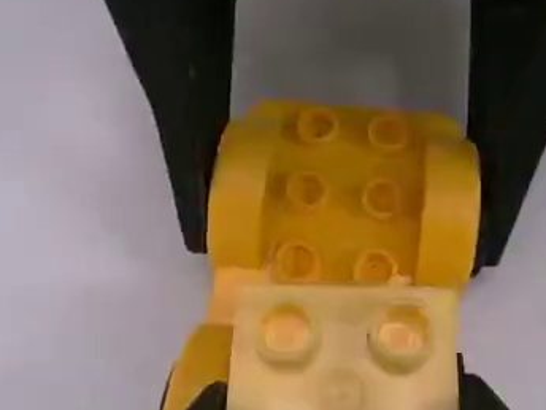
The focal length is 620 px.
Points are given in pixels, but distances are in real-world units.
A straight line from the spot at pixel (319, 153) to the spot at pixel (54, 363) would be 3.2 in long.
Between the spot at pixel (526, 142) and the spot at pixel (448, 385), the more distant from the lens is the spot at pixel (526, 142).
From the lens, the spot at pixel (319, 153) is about 5.2 in away.
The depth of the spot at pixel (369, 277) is 5.0 in.
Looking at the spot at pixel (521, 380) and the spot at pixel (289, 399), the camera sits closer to the spot at pixel (289, 399).
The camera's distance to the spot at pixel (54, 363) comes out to 6.1 in.
